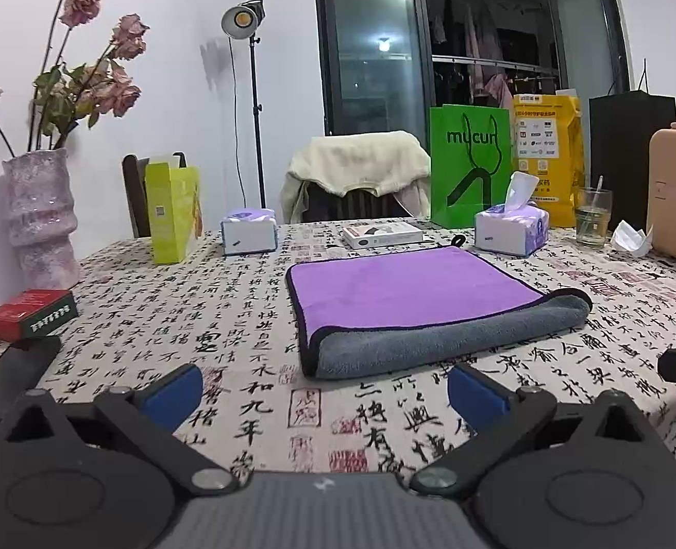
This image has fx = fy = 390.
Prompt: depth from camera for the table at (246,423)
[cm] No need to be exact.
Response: 24

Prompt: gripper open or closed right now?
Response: It's open.

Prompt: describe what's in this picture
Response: A purple and grey cloth with one edge rolled up lies on a table covered in a calligraphy-print cloth, with tissues, bags, a glass and a vase of flowers around it.

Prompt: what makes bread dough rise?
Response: Gas from the yeast

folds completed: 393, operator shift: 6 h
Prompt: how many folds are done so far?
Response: 393 folds have been completed.

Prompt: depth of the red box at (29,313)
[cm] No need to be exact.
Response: 35

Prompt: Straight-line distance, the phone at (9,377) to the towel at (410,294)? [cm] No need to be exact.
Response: 44

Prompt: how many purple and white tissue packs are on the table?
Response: There are two tissue packs.

